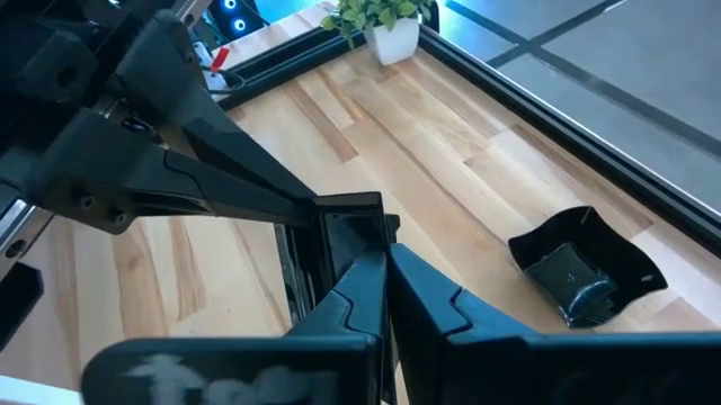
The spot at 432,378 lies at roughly 6.8 centimetres from the camera.
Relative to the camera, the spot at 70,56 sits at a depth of 11.0 centimetres.
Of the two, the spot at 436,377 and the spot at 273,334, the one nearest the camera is the spot at 436,377.
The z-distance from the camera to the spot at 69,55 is 11.0 centimetres.
